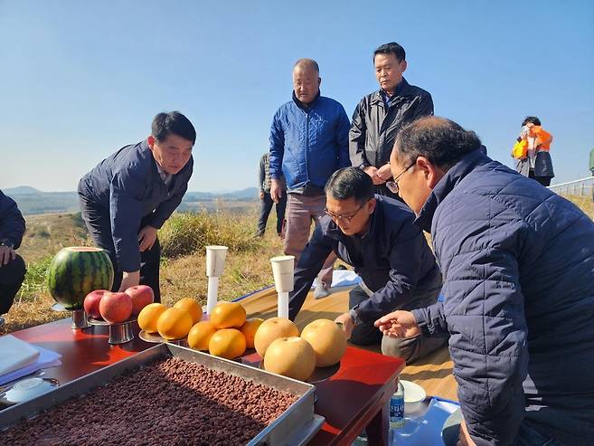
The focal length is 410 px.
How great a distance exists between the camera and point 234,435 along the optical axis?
2.81ft

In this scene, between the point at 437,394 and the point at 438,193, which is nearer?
the point at 438,193

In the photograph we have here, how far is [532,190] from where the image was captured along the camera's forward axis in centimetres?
117

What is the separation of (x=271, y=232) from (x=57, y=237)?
12.1 feet

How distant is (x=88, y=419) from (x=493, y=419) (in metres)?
1.00

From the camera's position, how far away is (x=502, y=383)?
3.33 ft

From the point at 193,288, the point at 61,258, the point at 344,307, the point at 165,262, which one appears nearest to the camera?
the point at 61,258

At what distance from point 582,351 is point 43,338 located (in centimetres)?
185

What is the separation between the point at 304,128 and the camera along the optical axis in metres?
3.76

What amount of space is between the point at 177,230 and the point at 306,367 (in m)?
6.16

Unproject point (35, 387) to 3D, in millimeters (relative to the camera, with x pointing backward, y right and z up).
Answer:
(-1111, -701, -441)

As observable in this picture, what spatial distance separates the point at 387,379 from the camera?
4.16 feet

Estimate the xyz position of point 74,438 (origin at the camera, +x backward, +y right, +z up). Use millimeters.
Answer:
(-858, -461, -446)

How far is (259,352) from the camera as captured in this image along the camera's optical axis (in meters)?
1.26

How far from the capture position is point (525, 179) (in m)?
1.23

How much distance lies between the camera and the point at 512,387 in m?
1.02

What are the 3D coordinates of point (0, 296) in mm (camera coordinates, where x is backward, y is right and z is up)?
(-3059, -2191, -541)

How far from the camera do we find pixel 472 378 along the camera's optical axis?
3.52 ft

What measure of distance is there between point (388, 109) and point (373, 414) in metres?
2.72

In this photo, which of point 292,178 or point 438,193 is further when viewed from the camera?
point 292,178

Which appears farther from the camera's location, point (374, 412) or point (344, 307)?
point (344, 307)

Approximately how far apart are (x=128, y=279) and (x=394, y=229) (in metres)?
1.63

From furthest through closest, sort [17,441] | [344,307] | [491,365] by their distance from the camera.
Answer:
[344,307] > [491,365] > [17,441]
